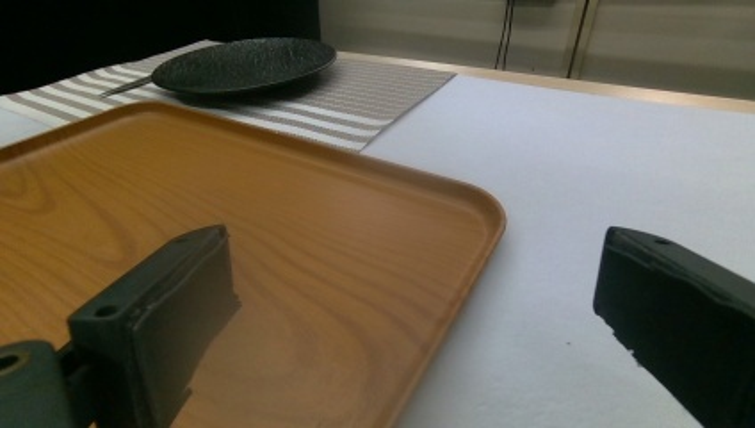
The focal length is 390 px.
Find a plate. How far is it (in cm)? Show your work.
Position in the image: (244, 66)
Edge pixels: (154, 81), (333, 51)
Size in the image = sqrt((333 - 154)**2 + (81 - 51)**2) = 181 px
Real size ~ 20.0 cm
Distance from the camera = focal length * real size / size in the image = 390 * 20.0 / 181 = 43.1 cm
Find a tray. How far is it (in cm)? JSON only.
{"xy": [365, 236], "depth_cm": 22.0}
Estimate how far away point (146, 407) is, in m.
0.061
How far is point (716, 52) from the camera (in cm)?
112.1
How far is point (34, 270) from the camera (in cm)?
20.9
